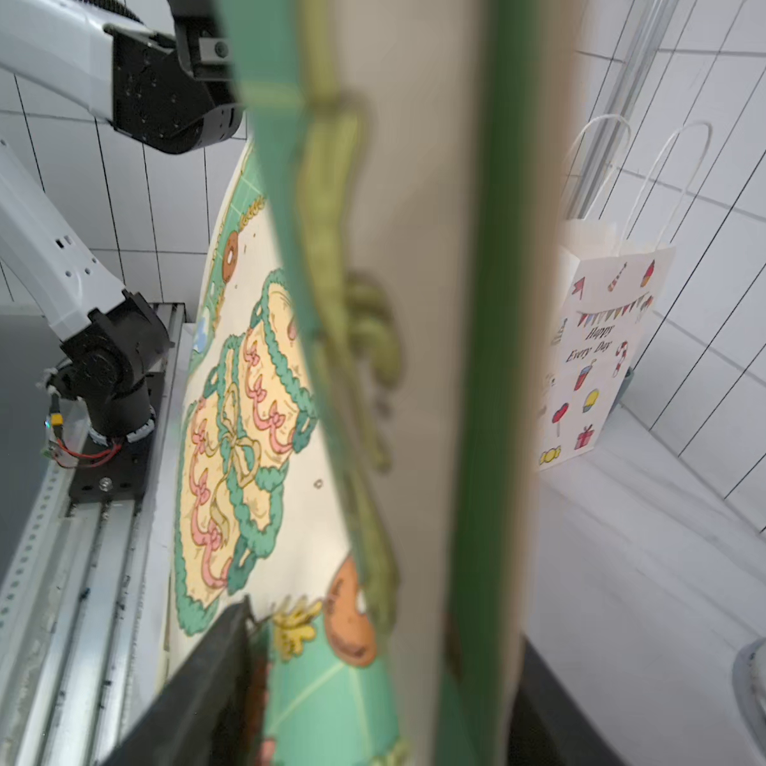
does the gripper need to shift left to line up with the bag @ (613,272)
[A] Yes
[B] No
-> B
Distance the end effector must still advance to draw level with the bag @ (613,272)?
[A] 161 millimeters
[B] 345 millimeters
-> B
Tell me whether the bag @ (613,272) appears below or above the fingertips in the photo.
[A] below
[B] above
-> B
